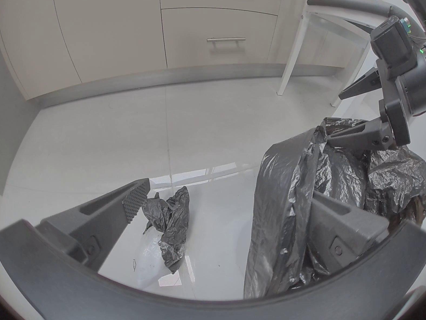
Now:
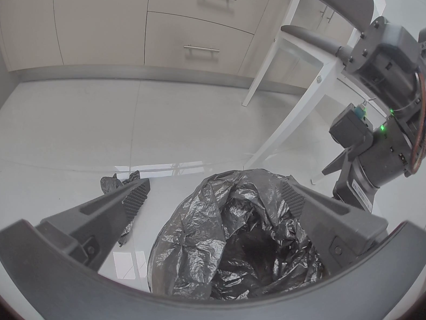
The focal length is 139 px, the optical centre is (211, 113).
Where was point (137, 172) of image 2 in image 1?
[185, 188]
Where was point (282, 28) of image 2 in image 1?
[309, 2]
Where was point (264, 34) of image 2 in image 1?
[288, 13]
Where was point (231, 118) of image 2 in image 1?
[270, 110]
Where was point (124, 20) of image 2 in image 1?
[138, 24]
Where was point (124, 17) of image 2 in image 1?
[138, 20]
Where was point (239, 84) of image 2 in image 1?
[269, 73]
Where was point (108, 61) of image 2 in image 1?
[129, 70]
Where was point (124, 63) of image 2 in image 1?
[146, 69]
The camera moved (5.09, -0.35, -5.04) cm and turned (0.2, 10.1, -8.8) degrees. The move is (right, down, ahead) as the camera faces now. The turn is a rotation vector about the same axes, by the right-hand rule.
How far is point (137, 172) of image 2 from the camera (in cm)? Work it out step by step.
Match in image 1: (185, 188)
Lens distortion: too large to triangulate
Estimated depth ≈ 27.2 cm
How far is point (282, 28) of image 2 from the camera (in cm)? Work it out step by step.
Match in image 1: (309, 2)
Lens distortion: too large to triangulate
Estimated depth ≈ 41.8 cm
